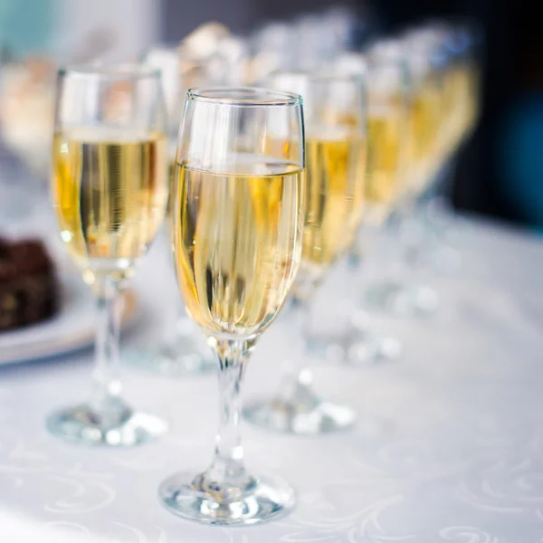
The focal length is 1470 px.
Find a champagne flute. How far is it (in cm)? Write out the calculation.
Location: (235, 269)
Endpoints: (224, 522), (242, 88)
Span in the image = sqrt((242 - 224)^2 + (522 - 88)^2) = 434 px
Actual span ≈ 18.3 cm
Distance from the camera = focal length * actual span / span in the image = 1470 * 18.3 / 434 = 62.0 cm
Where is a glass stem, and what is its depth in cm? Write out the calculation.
Location: (229, 421)
Endpoints: (225, 500), (233, 341)
Span in the image = sqrt((233 - 225)^2 + (500 - 341)^2) = 159 px
Actual span ≈ 7.1 cm
Distance from the camera = focal length * actual span / span in the image = 1470 * 7.1 / 159 = 65.6 cm
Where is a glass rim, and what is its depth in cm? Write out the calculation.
Location: (243, 100)
Endpoints: (186, 93), (301, 100)
Span in the image = sqrt((301 - 186)^2 + (100 - 93)^2) = 115 px
Actual span ≈ 4.9 cm
Distance from the camera = focal length * actual span / span in the image = 1470 * 4.9 / 115 = 62.6 cm
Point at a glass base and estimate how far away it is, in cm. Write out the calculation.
Location: (225, 500)
Endpoints: (158, 495), (292, 502)
Span in the image = sqrt((292 - 158)^2 + (502 - 495)^2) = 134 px
Actual span ≈ 5.9 cm
Distance from the camera = focal length * actual span / span in the image = 1470 * 5.9 / 134 = 64.7 cm
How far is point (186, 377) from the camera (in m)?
0.798
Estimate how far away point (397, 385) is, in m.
0.809
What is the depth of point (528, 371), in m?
0.835
